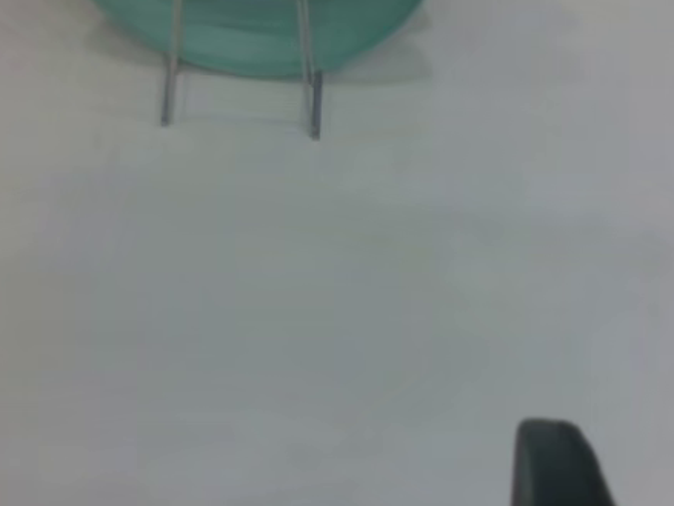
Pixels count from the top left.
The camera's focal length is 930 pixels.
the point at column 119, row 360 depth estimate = 45 centimeters.
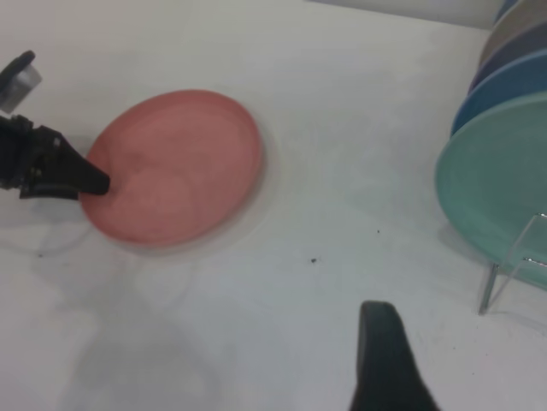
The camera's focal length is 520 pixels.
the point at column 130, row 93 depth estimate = 66 centimeters.
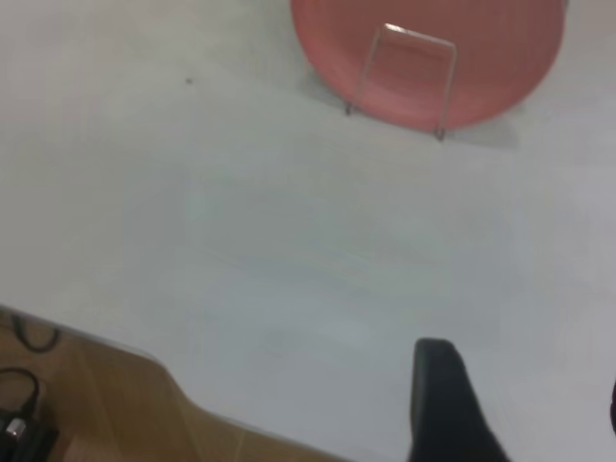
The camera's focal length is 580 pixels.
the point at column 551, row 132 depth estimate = 53 centimeters.
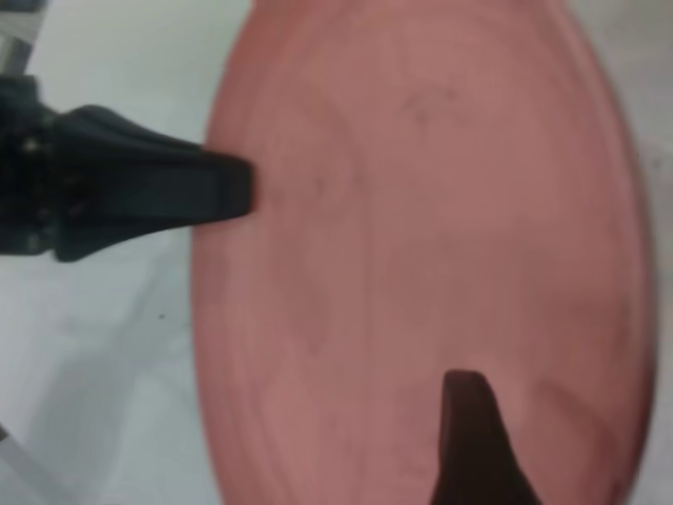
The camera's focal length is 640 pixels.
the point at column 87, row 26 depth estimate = 65 centimeters.
